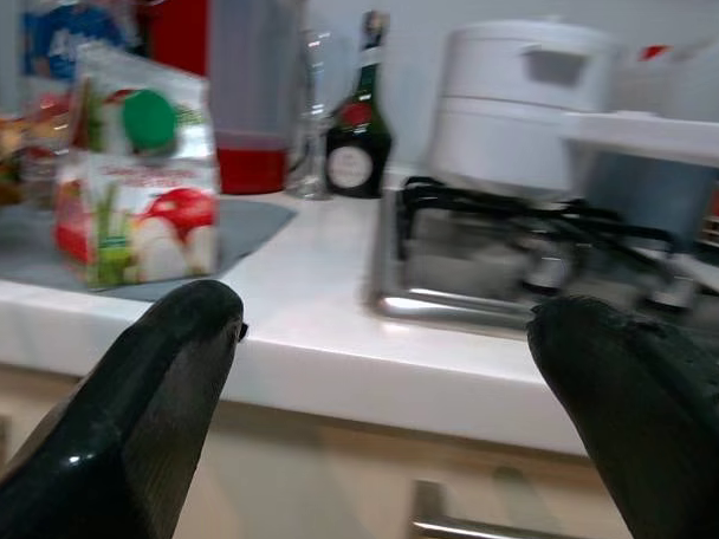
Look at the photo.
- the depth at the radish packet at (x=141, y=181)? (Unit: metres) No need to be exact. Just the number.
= 0.25
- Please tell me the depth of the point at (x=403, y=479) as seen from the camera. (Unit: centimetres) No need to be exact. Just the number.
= 26
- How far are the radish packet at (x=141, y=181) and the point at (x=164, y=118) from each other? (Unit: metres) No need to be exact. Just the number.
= 0.04
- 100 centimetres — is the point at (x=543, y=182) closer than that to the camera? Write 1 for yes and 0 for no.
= 1
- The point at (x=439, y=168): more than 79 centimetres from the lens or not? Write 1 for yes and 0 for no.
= 0
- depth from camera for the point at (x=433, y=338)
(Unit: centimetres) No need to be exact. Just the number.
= 25
